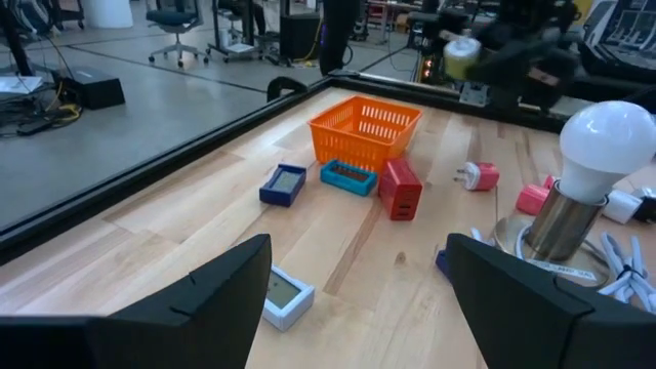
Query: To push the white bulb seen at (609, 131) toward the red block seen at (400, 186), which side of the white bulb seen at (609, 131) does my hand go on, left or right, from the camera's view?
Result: right
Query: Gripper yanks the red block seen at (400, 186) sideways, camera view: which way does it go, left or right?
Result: left
